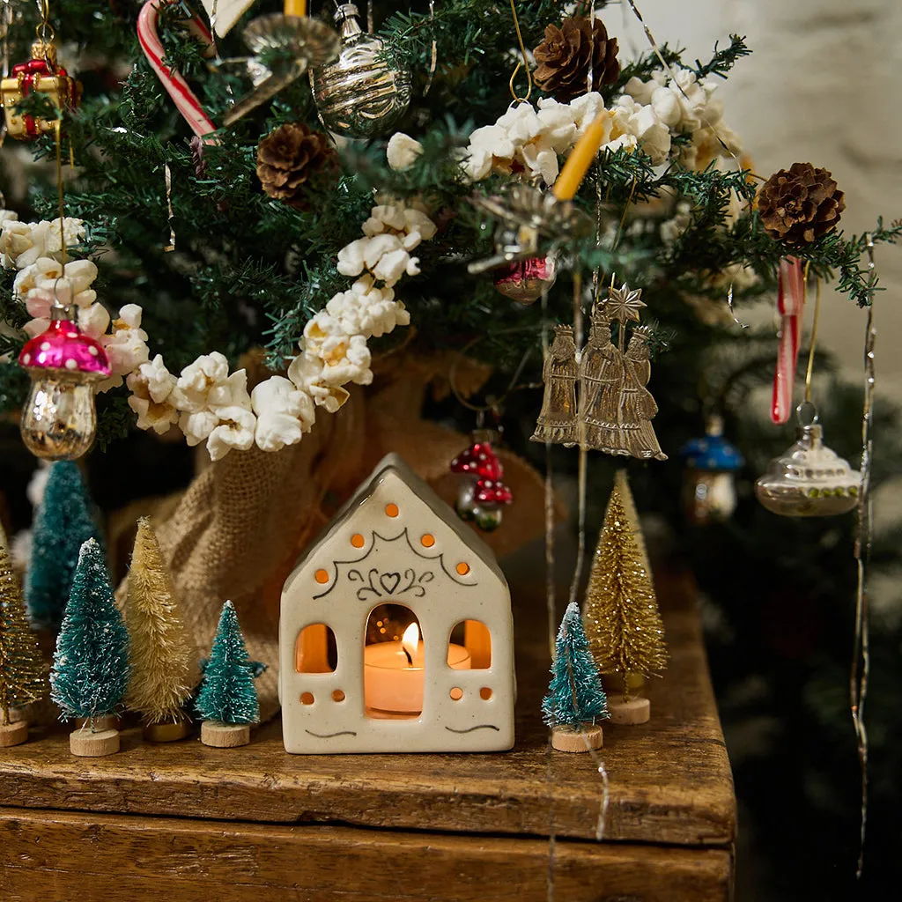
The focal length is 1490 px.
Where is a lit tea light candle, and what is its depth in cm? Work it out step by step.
Location: (402, 672)
Edges: (364, 693), (462, 645)
Size in the image = √((462 − 364)² + (693 − 645)²) = 109 px
Actual size ≈ 4.2 cm
Depth = focal length × actual size / size in the image = 1490 × 4.2 / 109 = 57.4 cm
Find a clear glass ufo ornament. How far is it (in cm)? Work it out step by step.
Location: (809, 476)
Edges: (807, 516), (811, 403)
Size in the image = √((811 − 807)² + (516 − 403)²) = 113 px
Actual size ≈ 4.6 cm
Depth = focal length × actual size / size in the image = 1490 × 4.6 / 113 = 60.7 cm
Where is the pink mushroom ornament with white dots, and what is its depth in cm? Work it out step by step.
Location: (62, 388)
Edges: (57, 459), (64, 307)
Size in the image = √((64 − 57)² + (459 − 307)²) = 152 px
Actual size ≈ 5.1 cm
Depth = focal length × actual size / size in the image = 1490 × 5.1 / 152 = 50.0 cm
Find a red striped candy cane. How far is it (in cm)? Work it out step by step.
Location: (787, 336)
Edges: (781, 421), (794, 257)
Size in the image = √((794 − 781)² + (421 − 257)²) = 165 px
Actual size ≈ 6.7 cm
Depth = focal length × actual size / size in the image = 1490 × 6.7 / 165 = 60.5 cm
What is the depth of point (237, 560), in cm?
62.2
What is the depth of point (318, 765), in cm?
54.2
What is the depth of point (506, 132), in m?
0.527
